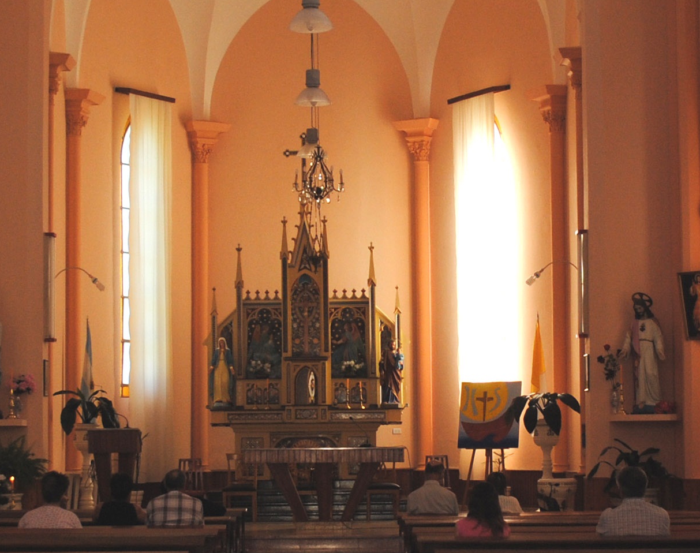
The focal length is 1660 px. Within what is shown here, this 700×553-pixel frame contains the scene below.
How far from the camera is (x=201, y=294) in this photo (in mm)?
24811

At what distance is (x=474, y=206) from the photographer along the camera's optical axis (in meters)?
24.9

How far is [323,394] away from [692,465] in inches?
320

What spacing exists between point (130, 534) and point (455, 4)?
16.1m

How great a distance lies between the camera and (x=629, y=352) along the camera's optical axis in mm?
16647

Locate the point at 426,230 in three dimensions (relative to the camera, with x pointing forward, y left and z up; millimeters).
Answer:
(25349, -1150, 699)

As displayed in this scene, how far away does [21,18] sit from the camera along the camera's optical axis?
55.5 feet

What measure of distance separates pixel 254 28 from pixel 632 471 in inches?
656

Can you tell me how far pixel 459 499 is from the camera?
65.7 ft

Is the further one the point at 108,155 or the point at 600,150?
the point at 108,155

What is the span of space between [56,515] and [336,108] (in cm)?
1491

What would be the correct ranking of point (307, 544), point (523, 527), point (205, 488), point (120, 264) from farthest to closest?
point (120, 264) > point (205, 488) > point (307, 544) > point (523, 527)

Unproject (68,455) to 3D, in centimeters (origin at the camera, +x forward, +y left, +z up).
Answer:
(1958, 332, -211)

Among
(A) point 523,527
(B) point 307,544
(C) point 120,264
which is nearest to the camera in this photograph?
(A) point 523,527

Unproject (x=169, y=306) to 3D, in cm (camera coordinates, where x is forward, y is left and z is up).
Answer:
(2470, 268, -44)

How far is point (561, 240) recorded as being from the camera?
22.9 m

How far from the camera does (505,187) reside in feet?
80.7

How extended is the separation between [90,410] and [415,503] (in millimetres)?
5339

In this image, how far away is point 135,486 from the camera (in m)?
21.4

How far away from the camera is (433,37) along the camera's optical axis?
25.1m

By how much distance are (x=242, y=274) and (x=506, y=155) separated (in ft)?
14.3

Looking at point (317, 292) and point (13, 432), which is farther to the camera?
point (317, 292)

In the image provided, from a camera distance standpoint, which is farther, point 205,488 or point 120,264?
point 120,264
